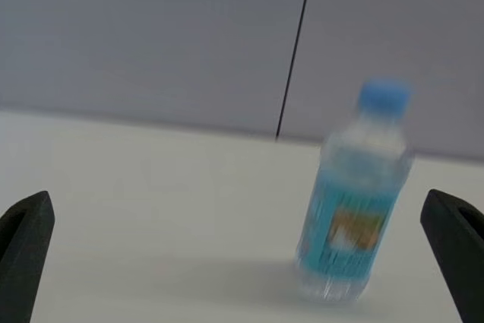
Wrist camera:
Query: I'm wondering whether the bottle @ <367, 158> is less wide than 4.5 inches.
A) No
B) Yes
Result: B) Yes
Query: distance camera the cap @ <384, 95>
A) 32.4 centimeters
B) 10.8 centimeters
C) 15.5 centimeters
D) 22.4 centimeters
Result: A) 32.4 centimeters
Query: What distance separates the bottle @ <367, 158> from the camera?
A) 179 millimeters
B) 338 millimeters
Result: B) 338 millimeters
